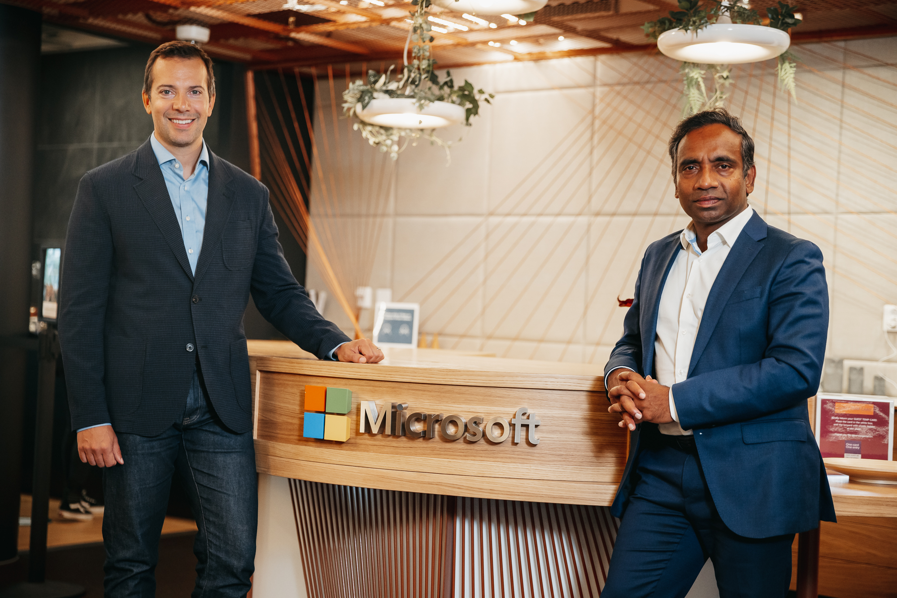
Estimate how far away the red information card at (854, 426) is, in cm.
253.5
